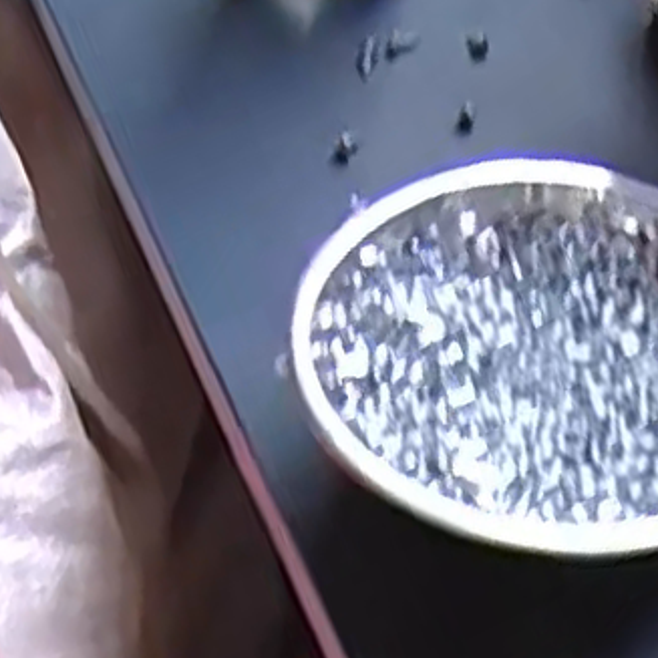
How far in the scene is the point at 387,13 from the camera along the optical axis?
0.659 metres

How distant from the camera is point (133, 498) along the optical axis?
560mm

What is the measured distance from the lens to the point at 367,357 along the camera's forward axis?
1.412 feet

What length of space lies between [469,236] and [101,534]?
197mm

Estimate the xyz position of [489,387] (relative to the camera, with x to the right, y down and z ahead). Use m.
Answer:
(0.053, 0.019, 0.414)

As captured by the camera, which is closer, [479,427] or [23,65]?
[479,427]

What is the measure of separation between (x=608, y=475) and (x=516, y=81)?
11.75 inches

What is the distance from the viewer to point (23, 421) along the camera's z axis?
0.536 m

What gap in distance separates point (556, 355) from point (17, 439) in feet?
0.742

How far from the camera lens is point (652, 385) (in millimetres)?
416

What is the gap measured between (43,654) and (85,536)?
5.0 centimetres

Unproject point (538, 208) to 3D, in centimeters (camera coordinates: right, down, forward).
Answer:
(8.1, -4.7, 48.4)

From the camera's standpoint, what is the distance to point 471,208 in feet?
1.579

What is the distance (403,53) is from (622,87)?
0.116 meters

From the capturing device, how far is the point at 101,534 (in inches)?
21.21

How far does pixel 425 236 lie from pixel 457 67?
0.197 meters

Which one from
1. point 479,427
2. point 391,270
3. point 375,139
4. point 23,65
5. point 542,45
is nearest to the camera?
point 479,427

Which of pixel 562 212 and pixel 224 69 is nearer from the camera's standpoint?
pixel 562 212

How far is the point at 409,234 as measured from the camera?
0.464 metres

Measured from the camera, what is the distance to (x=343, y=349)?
0.432 meters

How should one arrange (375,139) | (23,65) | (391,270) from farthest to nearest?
(23,65), (375,139), (391,270)

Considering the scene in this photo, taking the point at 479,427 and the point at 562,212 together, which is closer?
the point at 479,427

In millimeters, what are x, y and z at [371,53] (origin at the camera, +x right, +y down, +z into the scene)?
(21, -140, 635)
